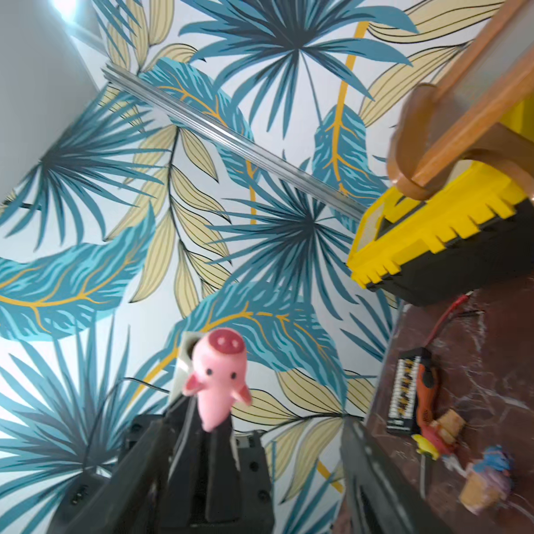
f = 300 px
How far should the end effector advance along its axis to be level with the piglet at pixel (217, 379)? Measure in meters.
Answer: 0.037
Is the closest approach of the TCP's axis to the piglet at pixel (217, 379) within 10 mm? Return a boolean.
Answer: false
